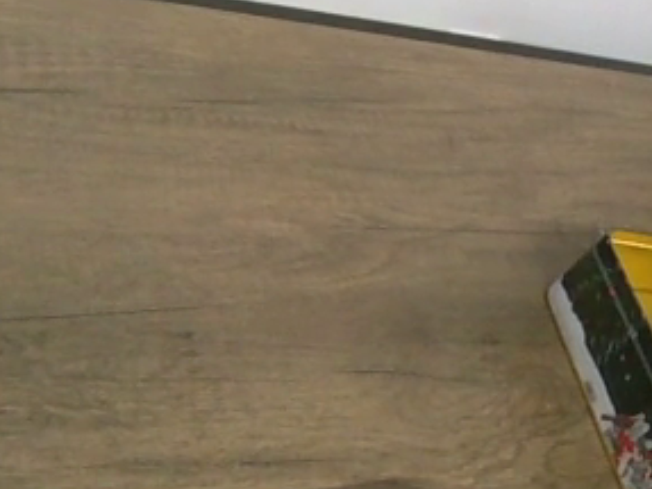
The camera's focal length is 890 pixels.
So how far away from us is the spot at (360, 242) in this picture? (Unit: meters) 0.478 meters
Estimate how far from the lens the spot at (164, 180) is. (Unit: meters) 0.446 meters
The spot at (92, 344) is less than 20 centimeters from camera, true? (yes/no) No
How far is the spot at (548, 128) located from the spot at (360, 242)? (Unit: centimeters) 22.0 centimeters
